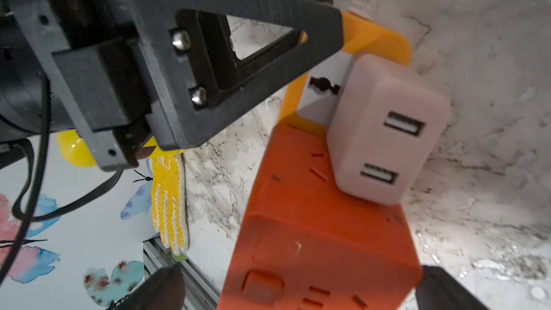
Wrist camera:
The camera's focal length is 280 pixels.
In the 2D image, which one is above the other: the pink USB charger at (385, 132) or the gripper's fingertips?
The pink USB charger at (385, 132).
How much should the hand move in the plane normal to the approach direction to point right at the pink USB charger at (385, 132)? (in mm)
Right: 29mm and up: 48mm.
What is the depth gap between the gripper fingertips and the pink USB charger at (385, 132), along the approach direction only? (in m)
About 0.015m.
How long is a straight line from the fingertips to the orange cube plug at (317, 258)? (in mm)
About 19mm.
